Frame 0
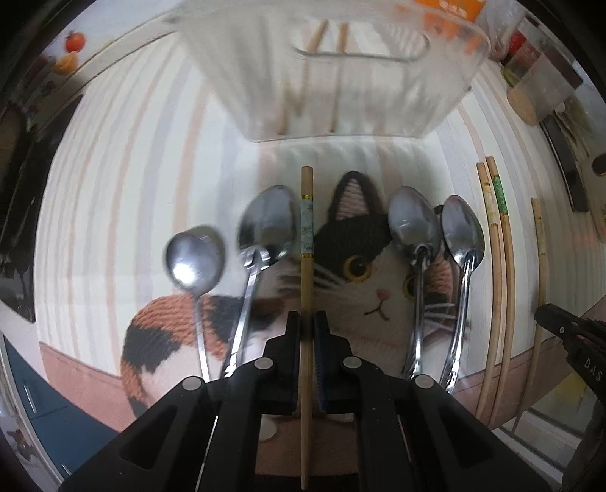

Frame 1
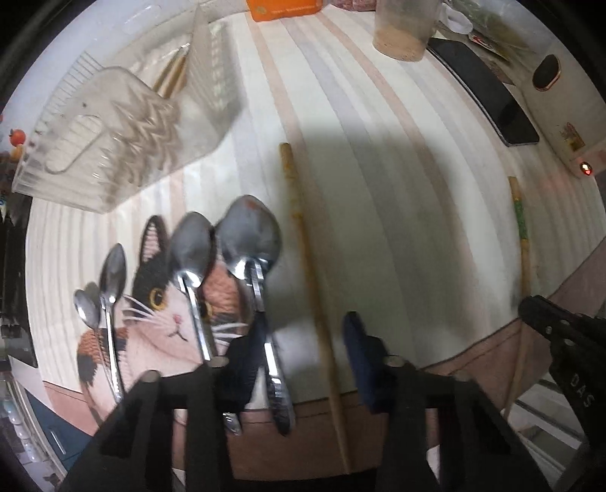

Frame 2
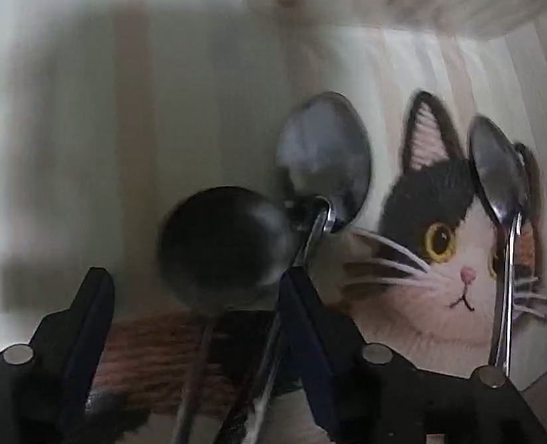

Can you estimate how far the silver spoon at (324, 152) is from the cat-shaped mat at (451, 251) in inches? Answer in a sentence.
The distance of the cat-shaped mat at (451, 251) from the silver spoon at (324, 152) is about 2.4 inches.

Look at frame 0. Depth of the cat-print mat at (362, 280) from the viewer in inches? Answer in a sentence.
Measured from the camera, the cat-print mat at (362, 280) is 5.4 inches away.

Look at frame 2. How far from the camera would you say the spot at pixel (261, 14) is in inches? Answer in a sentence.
Relative to the camera, the spot at pixel (261, 14) sits at a depth of 4.8 inches.

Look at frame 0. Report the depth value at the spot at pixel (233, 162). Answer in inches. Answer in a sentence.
Seen from the camera, the spot at pixel (233, 162) lies at a depth of 6.0 inches.

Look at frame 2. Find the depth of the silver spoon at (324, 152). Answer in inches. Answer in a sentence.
In camera coordinates, the silver spoon at (324, 152) has a depth of 4.7 inches.

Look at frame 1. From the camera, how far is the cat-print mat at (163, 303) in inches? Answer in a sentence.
The range from the camera to the cat-print mat at (163, 303) is 5.6 inches.

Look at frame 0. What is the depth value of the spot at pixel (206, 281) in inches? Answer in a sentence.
Along the camera's viewing axis, the spot at pixel (206, 281) is 5.5 inches out.

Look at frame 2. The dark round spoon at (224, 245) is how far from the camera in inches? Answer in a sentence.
In camera coordinates, the dark round spoon at (224, 245) has a depth of 4.2 inches.

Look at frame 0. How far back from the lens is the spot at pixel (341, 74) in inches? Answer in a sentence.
The z-distance from the camera to the spot at pixel (341, 74) is 3.5 inches.

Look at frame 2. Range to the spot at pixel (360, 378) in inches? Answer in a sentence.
In camera coordinates, the spot at pixel (360, 378) has a depth of 3.1 inches.

